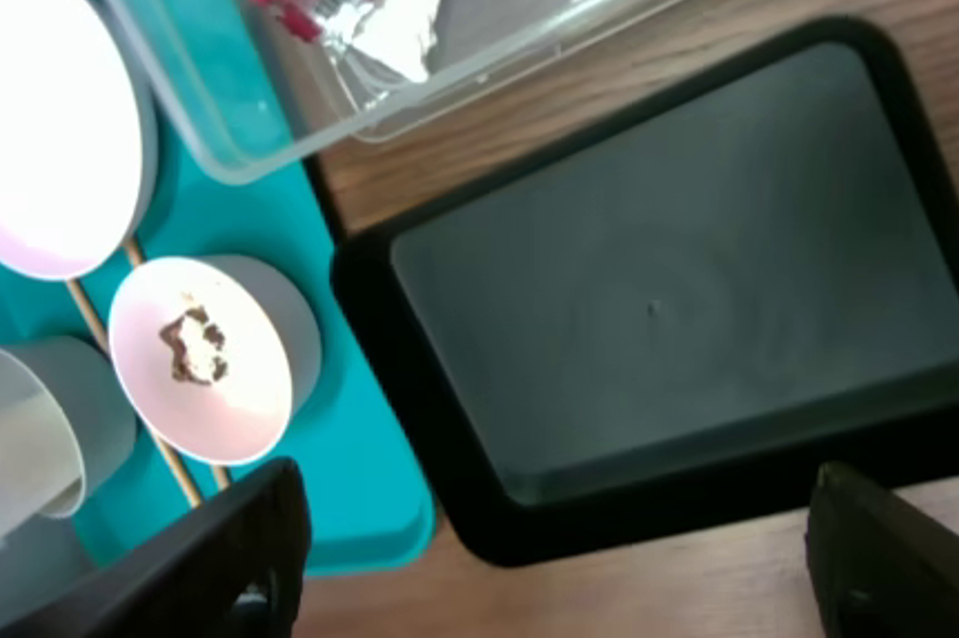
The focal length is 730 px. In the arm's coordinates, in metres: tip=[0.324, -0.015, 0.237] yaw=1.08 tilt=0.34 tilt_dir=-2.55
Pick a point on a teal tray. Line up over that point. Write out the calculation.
Teal tray: at (256, 218)
Going straight down, the gripper lands at: (720, 172)
Gap right in the picture ≈ -0.255 m
Gap up in the picture ≈ -0.043 m
Picture right, in the arm's axes = (cos(yaw), sin(yaw)) = (cos(1.08), sin(1.08)) = (0.471, 0.882)
Picture up, in the arm's axes = (-sin(yaw), cos(yaw)) = (-0.882, 0.471)
Move = gap right * picture right + gap up * picture up = -0.255 * (0.471, 0.882) + (-0.043) * (-0.882, 0.471) = (-0.082, -0.245) m
Target = tip + move = (0.324, -0.015) + (-0.082, -0.245) = (0.242, -0.260) m
Length of the move = sqrt((-0.082)^2 + (-0.245)^2) = 0.258 m
Lined up already (within 0.02 m)? 0.258 >= 0.02, so no
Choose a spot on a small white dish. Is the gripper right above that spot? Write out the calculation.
Small white dish: at (221, 416)
Going straight down, the gripper lands at: (720, 172)
Gap right in the picture ≈ -0.270 m
Gap up in the picture ≈ -0.155 m
Picture right, in the arm's axes = (cos(yaw), sin(yaw)) = (cos(1.08), sin(1.08)) = (0.471, 0.882)
Picture up, in the arm's axes = (-sin(yaw), cos(yaw)) = (-0.882, 0.471)
Move = gap right * picture right + gap up * picture up = -0.270 * (0.471, 0.882) + (-0.155) * (-0.882, 0.471) = (0.010, -0.311) m
Target = tip + move = (0.324, -0.015) + (0.010, -0.311) = (0.334, -0.326) m
Length of the move = sqrt(0.010^2 + (-0.311)^2) = 0.311 m
Lined up (within 0.02 m)? 0.311 >= 0.02, so no
